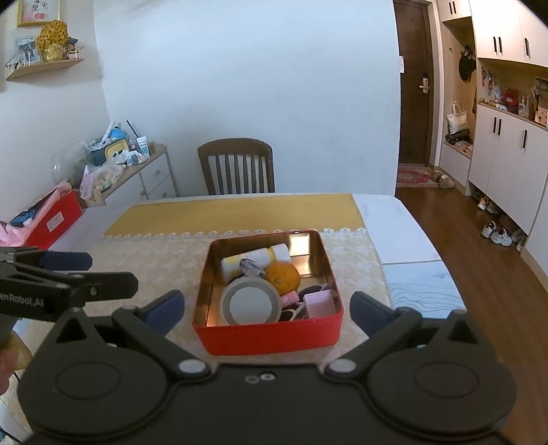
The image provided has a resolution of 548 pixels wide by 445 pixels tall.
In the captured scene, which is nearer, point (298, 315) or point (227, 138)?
point (298, 315)

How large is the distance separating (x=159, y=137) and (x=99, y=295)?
1378mm

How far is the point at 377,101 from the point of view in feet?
3.510

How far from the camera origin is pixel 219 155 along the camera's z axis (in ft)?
4.253

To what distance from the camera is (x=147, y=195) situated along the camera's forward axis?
113.7cm

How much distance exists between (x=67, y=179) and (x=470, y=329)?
49.77 inches

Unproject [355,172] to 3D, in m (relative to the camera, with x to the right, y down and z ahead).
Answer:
(0.473, -0.333, 1.299)

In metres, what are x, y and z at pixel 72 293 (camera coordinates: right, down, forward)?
(-0.102, 0.031, 0.101)

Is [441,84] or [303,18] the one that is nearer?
[303,18]

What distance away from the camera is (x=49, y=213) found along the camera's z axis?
0.607m

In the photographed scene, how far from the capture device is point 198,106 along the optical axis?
1.166 meters

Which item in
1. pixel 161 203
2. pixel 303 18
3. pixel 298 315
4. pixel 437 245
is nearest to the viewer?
pixel 298 315

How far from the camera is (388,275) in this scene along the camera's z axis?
1.289ft

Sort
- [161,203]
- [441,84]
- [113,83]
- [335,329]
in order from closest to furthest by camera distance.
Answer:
1. [335,329]
2. [161,203]
3. [113,83]
4. [441,84]

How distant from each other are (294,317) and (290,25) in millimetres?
1243

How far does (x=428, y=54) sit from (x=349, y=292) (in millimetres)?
3108

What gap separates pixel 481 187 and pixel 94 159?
2.918 meters

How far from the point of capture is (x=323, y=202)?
616 millimetres

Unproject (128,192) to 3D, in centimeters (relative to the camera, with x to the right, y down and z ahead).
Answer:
(-60.7, -18.0, 98.6)

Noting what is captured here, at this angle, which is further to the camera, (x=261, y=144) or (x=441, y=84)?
(x=441, y=84)

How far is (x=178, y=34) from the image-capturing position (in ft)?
3.089

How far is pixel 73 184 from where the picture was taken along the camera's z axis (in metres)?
0.834

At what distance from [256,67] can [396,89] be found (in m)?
0.705
